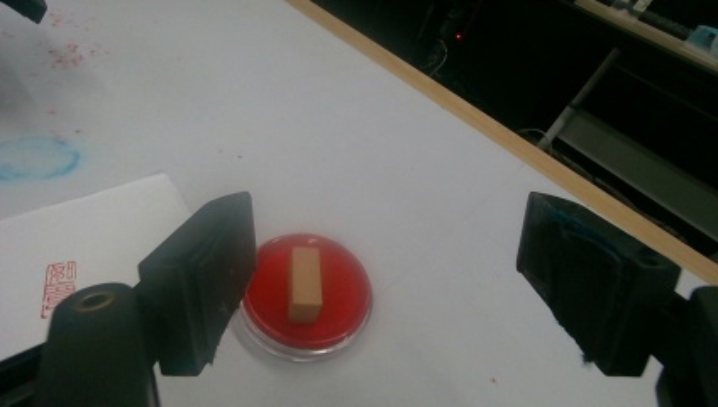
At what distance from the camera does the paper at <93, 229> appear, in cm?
21.8 cm
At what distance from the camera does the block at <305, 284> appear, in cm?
18.8 cm
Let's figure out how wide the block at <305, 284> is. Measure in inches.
0.6 in
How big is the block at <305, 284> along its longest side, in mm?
40 mm
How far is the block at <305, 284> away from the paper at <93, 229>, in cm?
13.6 cm
